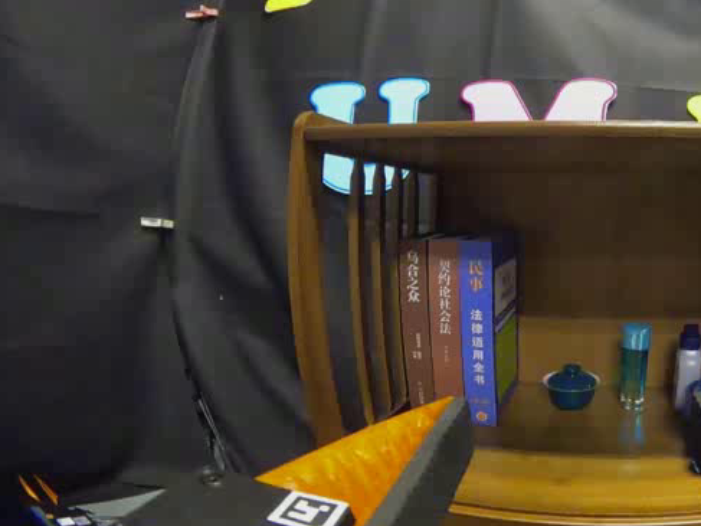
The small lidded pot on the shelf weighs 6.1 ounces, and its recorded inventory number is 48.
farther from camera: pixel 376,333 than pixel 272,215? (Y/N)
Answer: N
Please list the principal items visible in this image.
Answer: The image shows a wooden shelf, several upright books, a small lidded pot, two bottles, colorful cut-out letters, dark cloth, and part of a gripper with orange and black parts.
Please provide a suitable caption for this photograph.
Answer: A robotic gripper faces a wooden shelf holding books and small containers against a dark cloth backdrop.
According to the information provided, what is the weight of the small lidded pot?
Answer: 6.1 ounces
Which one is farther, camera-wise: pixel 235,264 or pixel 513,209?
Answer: pixel 235,264
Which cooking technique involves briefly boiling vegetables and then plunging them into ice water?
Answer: Blanching
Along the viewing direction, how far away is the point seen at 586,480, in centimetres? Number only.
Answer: 39.1
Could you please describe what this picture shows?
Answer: The picture shows a wooden shelf with books standing at its left side and a lidded pot and bottles to their right, with dark fabric behind it and a gripper in the foreground.
